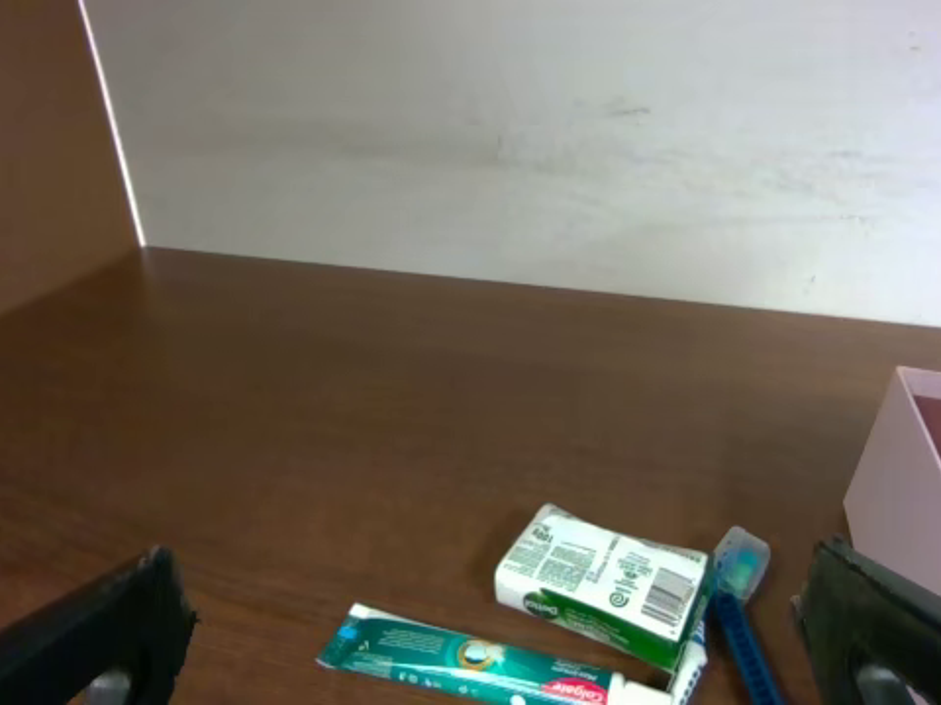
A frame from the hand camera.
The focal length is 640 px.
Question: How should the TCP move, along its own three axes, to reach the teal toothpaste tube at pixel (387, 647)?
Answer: Left 47 millimeters, then down 158 millimeters, then forward 115 millimeters.

